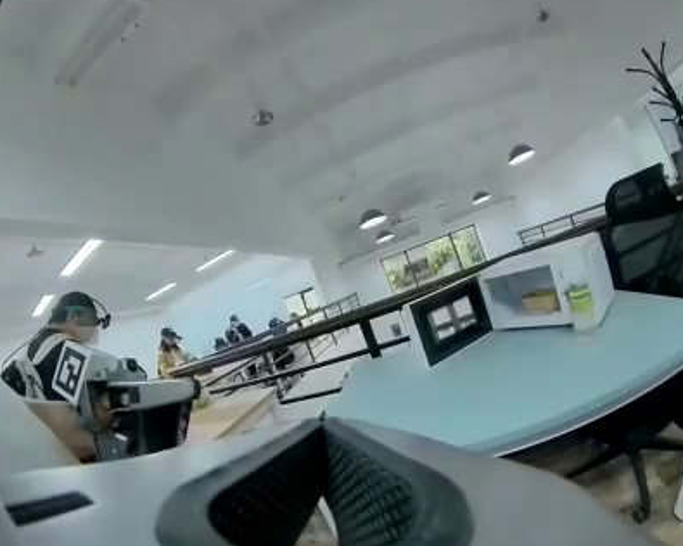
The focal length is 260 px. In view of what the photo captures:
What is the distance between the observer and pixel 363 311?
1.365 m

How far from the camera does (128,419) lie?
0.209 meters

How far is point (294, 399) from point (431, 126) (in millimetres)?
4881

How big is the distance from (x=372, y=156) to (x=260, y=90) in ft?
8.306

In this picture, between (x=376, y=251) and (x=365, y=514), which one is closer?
(x=365, y=514)

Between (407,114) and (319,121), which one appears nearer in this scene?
(319,121)

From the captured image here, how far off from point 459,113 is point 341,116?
2.305 metres

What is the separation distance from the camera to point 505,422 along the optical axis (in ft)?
1.450

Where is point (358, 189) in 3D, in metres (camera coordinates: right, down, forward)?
(0.376, -1.796, 5.478)

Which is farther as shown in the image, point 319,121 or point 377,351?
point 319,121

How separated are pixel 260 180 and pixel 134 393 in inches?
172.08

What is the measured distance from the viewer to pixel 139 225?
1.945m

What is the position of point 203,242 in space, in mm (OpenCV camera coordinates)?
(-1565, -356, 2743)

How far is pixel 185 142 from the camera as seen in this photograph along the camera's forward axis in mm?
2637

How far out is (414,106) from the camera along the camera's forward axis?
3.745 metres

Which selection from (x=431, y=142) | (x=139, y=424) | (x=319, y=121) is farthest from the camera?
(x=431, y=142)

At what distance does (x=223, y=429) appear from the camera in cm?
93.6

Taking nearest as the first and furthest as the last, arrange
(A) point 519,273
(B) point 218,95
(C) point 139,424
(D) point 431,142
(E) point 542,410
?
(C) point 139,424
(E) point 542,410
(A) point 519,273
(B) point 218,95
(D) point 431,142

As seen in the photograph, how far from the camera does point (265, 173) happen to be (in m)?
3.996

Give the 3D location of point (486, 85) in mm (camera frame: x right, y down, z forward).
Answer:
(2452, -3169, 3609)

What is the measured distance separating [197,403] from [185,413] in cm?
146.2

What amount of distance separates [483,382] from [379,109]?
4090 millimetres

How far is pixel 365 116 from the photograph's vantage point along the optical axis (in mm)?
3667
